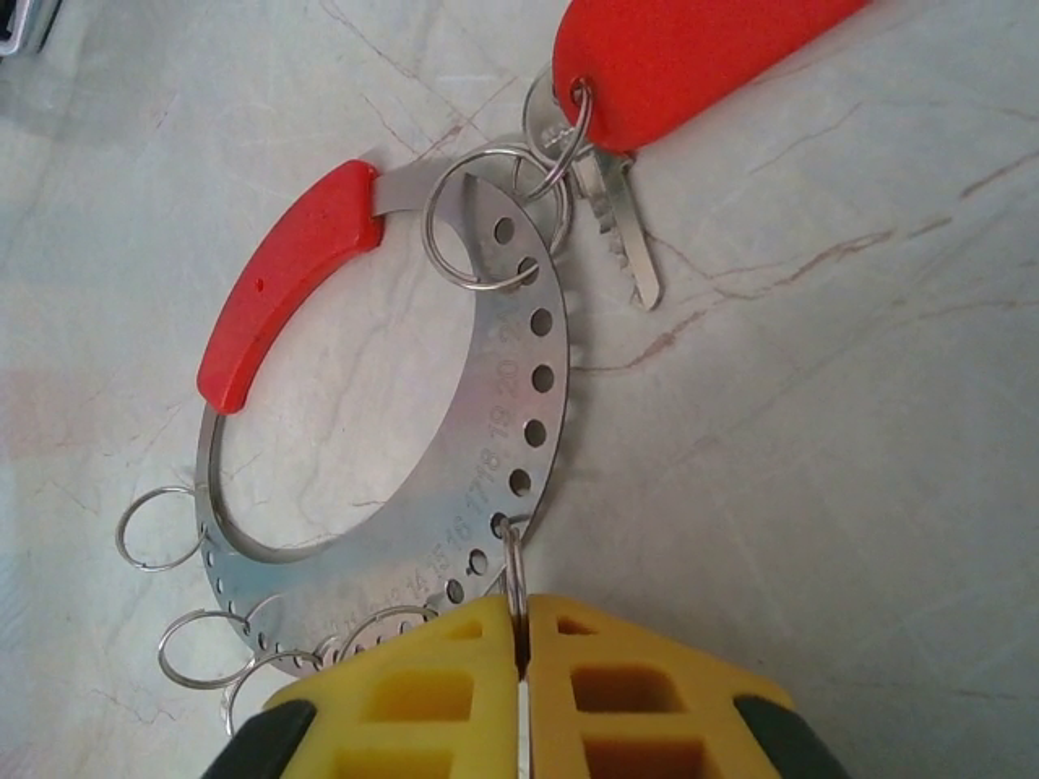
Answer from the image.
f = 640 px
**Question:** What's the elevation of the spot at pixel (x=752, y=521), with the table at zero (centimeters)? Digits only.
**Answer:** 0.0

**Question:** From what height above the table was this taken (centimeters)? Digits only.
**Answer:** 7.9

